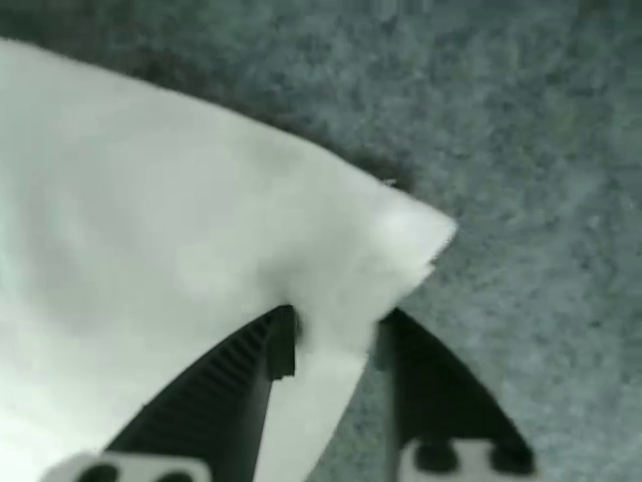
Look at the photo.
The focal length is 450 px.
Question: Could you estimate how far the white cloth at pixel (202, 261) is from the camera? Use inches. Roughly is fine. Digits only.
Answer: 5

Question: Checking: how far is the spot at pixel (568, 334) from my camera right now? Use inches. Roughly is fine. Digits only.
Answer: 5

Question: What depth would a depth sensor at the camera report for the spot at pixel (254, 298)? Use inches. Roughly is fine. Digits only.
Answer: 5

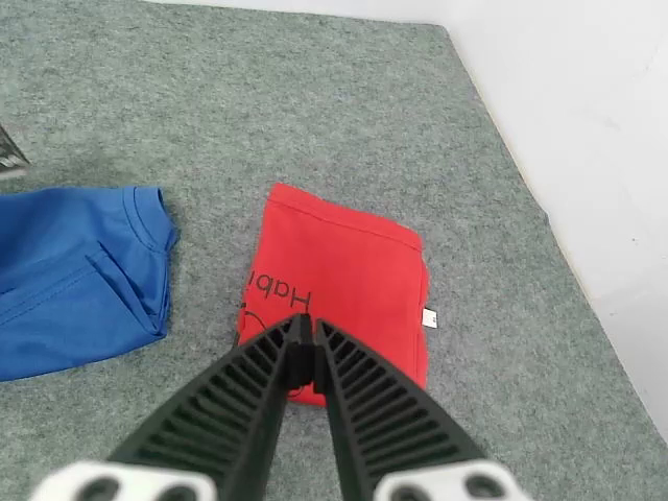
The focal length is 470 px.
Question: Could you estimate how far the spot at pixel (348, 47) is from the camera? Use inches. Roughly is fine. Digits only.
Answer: 21

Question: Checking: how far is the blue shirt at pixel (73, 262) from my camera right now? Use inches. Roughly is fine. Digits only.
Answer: 13

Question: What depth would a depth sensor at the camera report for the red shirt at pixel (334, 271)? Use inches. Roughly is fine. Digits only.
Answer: 15

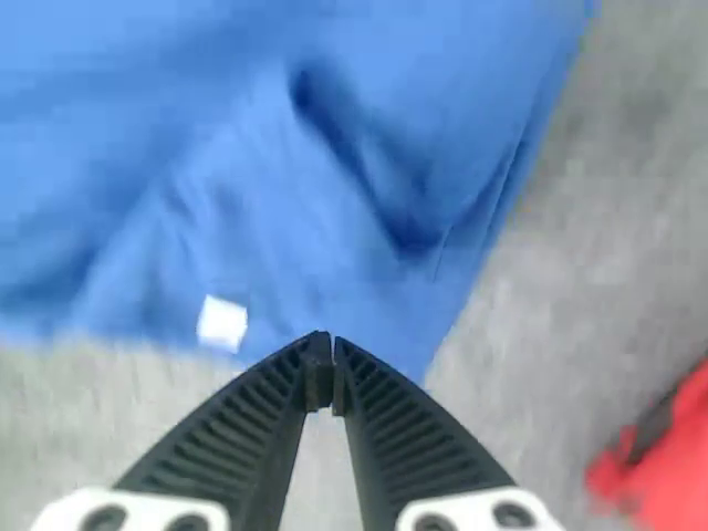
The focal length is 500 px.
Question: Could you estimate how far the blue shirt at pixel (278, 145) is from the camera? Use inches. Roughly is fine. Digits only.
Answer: 6

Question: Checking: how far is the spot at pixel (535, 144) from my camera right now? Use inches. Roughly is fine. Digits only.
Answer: 6

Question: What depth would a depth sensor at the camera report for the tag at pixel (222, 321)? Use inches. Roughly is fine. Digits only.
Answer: 7

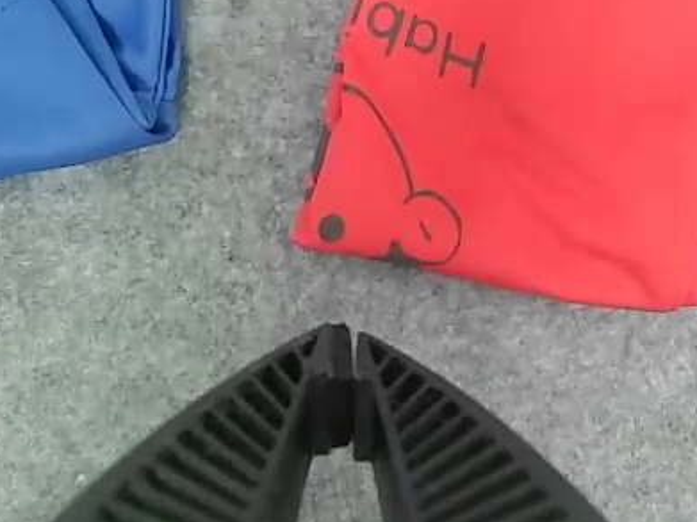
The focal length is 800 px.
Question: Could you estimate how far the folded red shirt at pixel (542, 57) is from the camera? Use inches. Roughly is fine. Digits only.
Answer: 11

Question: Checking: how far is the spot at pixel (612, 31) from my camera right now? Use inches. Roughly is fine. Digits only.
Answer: 11

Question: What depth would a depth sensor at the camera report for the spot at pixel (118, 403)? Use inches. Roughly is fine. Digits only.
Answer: 11

